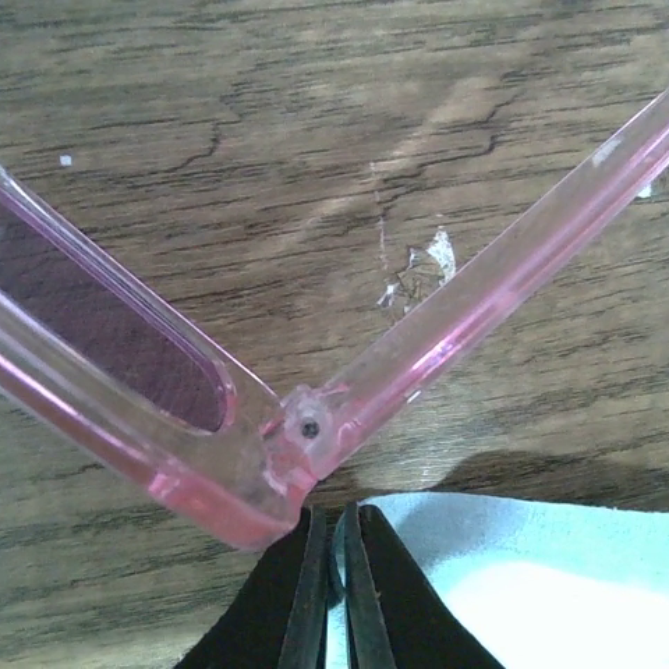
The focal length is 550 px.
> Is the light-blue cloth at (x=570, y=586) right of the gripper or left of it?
Right.
